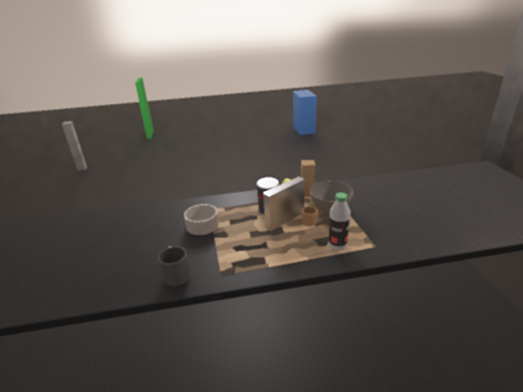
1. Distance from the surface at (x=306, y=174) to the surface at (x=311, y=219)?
approx. 0.20 m
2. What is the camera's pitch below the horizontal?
approx. 30°
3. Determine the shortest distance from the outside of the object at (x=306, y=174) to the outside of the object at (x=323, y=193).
approx. 0.03 m
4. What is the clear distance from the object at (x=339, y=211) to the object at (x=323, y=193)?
approx. 0.10 m
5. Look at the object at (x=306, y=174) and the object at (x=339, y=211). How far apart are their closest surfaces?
approx. 0.26 m
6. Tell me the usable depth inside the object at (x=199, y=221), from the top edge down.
approx. 0.05 m
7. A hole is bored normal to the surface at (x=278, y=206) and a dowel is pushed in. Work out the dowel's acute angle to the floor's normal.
approx. 90°
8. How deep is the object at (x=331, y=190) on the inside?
approx. 0.07 m
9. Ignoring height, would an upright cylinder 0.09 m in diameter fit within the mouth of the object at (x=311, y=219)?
nope
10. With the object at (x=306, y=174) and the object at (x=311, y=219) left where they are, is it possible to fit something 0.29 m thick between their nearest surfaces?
nope
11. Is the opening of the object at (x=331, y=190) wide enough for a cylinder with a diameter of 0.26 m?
nope
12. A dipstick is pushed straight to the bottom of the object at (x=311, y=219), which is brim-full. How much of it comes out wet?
approx. 0.04 m
